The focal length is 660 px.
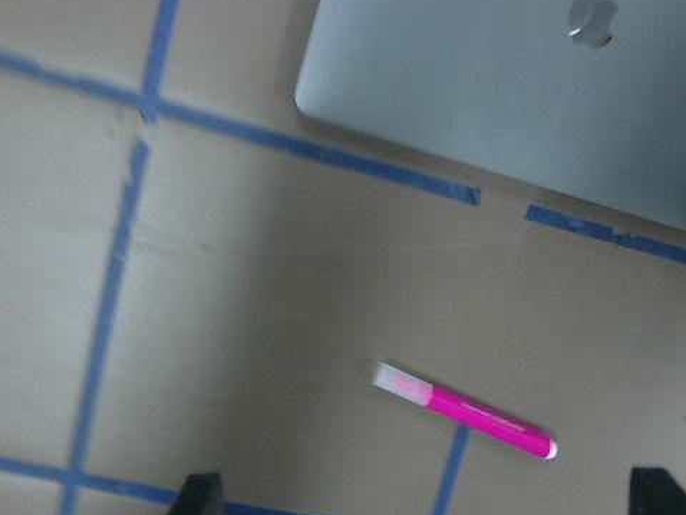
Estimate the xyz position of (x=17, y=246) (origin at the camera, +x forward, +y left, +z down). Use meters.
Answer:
(0.428, 0.205, -0.007)

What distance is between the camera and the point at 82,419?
0.450 metres

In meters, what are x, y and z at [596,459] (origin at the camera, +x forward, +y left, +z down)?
(0.486, -0.187, 0.150)

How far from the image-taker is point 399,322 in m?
0.456

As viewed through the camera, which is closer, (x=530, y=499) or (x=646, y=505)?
(x=646, y=505)

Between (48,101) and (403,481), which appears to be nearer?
(48,101)

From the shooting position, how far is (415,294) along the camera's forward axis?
45.4cm

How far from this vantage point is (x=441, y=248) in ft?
1.475

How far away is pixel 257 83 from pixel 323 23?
0.056 meters

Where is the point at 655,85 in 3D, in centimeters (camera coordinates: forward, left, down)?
(43.7, -21.1, -11.6)

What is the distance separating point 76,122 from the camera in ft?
1.372

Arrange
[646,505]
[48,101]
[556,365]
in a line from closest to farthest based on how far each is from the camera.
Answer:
[646,505] → [48,101] → [556,365]

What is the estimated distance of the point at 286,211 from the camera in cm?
43.7

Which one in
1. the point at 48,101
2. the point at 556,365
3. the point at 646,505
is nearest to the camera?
the point at 646,505

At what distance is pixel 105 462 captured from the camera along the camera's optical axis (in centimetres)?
45.6

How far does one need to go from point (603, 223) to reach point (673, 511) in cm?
35.9

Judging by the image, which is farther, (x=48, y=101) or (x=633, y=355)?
(x=633, y=355)

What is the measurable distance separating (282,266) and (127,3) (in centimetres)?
18.9

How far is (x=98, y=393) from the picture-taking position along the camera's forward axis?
17.62 inches

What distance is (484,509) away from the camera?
48.6cm

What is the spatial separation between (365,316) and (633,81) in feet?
0.789

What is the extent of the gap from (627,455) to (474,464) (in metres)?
0.117

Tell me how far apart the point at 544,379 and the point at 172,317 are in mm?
262
